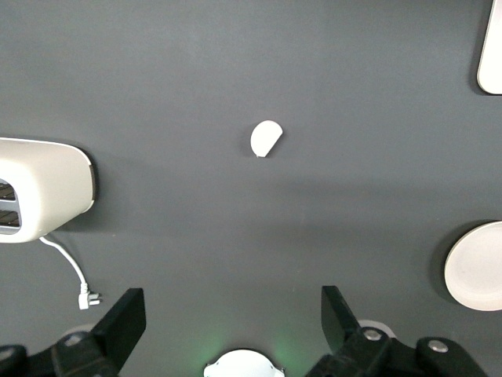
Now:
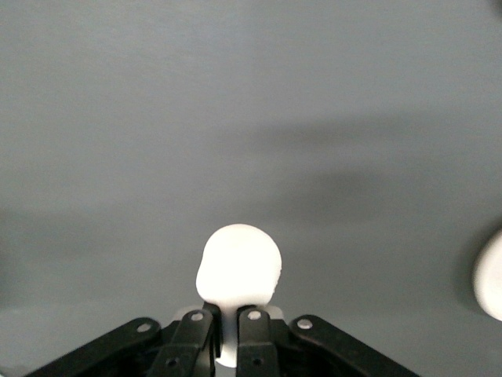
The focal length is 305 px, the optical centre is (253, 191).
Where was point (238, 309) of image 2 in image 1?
moved
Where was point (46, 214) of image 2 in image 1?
[161, 169]
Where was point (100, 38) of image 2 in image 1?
[231, 64]
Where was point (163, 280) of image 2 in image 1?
[226, 231]
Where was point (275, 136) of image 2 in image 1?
[325, 142]
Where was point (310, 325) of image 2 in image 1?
on the gripper
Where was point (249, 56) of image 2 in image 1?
[319, 90]
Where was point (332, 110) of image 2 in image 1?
[365, 132]
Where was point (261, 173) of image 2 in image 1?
[311, 166]
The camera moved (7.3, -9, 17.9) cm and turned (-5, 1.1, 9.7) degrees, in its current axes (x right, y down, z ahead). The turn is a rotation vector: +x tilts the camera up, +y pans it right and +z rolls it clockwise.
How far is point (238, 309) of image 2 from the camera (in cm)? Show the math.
In image 1: it moved, so can't triangulate
Estimated depth ≈ 12.8 cm
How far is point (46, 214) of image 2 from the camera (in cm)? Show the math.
In image 1: (161, 169)
Lens distortion: small
Without the rotation = (161, 169) rotated by (5, -1.1, -9.7) degrees = (149, 159)
Shift in x = 149 - 46 = 103 px
Pixels from centre = 149 - 253 = -104 px
Depth = (focal length * move right - pixels from centre * move ahead) / shift = (305 * 7.3 - (-104) * 17.9) / 103 = (2226.5 - (-1861.6)) / 103 = 4088.1 / 103 = 39.7 cm
